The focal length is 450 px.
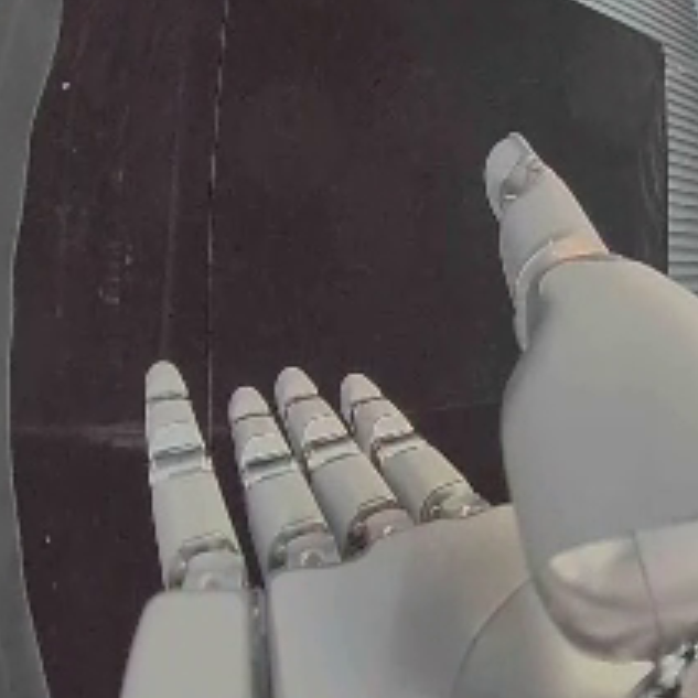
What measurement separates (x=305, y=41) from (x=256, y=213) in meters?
0.272

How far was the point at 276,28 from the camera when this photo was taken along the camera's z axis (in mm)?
750

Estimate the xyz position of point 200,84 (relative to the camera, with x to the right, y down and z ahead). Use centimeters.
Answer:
(-28.6, -35.7, 73.9)

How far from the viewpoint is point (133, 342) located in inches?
30.37

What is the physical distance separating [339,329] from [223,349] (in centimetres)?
21.3

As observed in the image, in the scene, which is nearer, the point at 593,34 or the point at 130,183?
the point at 130,183

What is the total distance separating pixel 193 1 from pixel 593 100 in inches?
36.27

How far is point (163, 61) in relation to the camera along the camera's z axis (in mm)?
717

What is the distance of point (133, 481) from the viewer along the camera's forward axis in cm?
78.4

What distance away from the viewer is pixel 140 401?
2.586ft

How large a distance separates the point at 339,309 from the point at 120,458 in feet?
1.498

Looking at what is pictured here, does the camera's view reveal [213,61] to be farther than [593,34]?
No

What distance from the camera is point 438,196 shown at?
0.853 m

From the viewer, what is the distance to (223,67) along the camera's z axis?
0.743m

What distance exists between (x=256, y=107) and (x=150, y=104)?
193mm

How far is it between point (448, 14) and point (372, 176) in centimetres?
33.6

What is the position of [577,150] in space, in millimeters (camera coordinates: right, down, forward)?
(534, -378, 914)

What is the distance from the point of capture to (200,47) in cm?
72.8

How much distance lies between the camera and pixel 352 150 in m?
0.808

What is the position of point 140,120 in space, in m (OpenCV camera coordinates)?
(-0.384, -0.294, 0.724)
